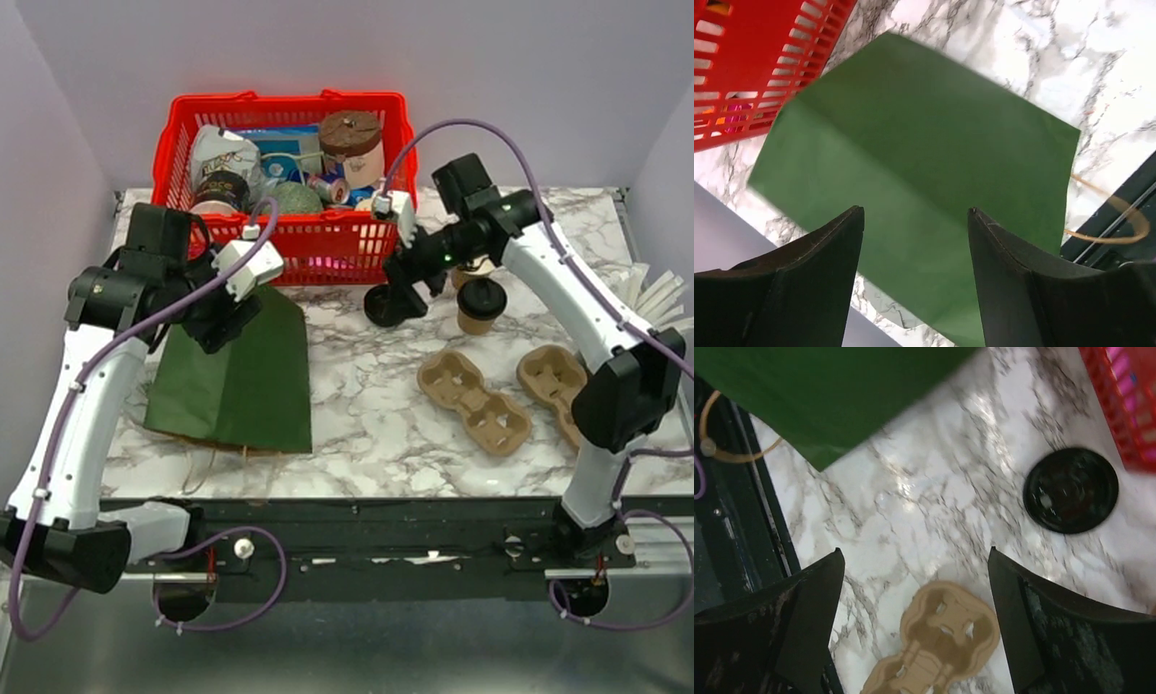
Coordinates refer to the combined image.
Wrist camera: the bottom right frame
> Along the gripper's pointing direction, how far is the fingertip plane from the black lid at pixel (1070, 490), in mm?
138 millimeters.
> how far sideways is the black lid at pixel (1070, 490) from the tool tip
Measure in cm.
Right by 16.1 centimeters.
